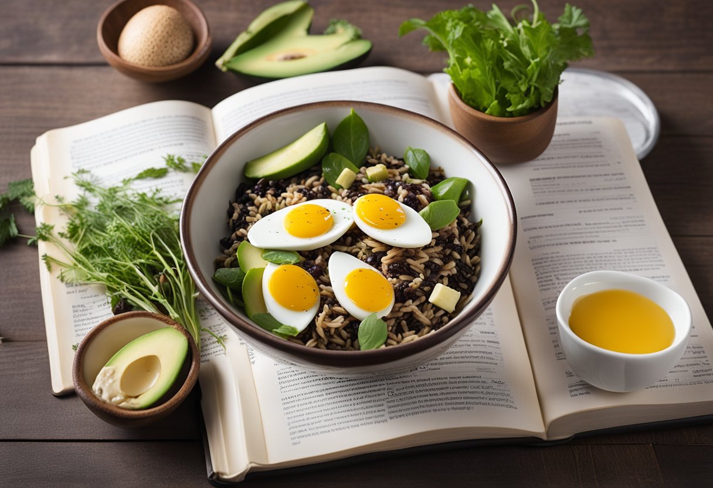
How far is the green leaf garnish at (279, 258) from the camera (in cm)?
81.4
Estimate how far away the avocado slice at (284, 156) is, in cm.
86.9
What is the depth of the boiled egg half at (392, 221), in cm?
82.2
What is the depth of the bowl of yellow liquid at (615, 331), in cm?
81.5
